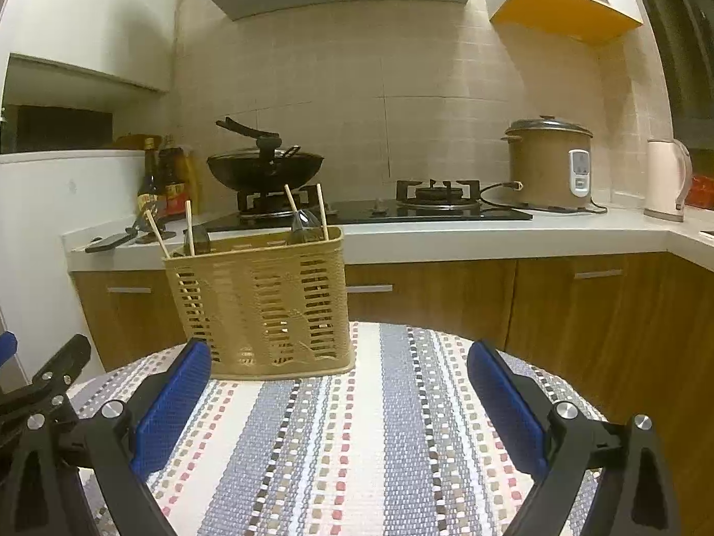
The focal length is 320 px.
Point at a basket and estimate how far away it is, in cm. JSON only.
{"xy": [266, 302], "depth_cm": 29.8}
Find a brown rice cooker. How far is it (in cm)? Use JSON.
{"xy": [550, 150], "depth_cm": 64.8}
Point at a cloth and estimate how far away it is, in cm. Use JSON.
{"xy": [375, 476], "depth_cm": 19.2}
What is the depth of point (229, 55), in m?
0.96
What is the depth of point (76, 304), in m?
0.59
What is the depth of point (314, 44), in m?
0.93
